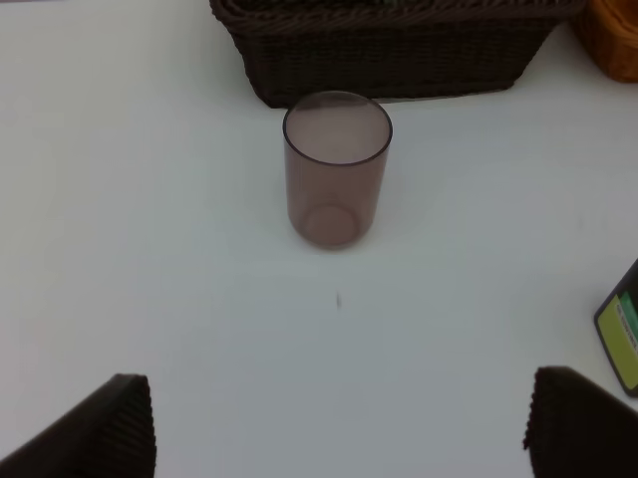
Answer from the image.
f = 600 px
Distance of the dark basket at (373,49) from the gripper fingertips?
~39.6 centimeters
